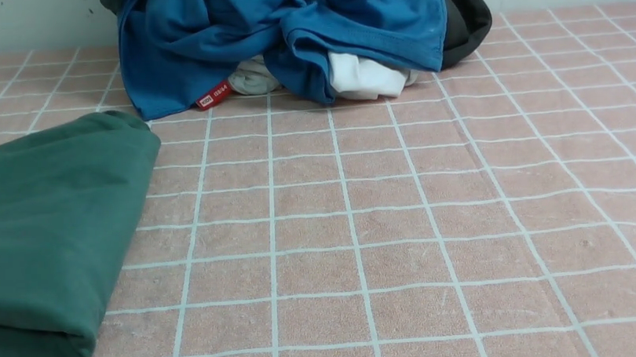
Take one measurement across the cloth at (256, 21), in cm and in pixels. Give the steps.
True size ≈ 26.7 cm
Edges: (120, 33), (444, 5)
Apparent size = √((444 - 120)² + (33 - 5)²) = 325 px
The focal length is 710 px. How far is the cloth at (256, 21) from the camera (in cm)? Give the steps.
Depth = focal length × true size / apparent size = 710 × 26.7 / 325 = 58.3 cm
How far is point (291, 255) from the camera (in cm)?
41.5
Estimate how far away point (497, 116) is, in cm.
54.4
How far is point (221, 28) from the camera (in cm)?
55.5
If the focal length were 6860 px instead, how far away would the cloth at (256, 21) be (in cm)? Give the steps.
Depth = focal length × true size / apparent size = 6860 × 26.7 / 325 = 563.6 cm
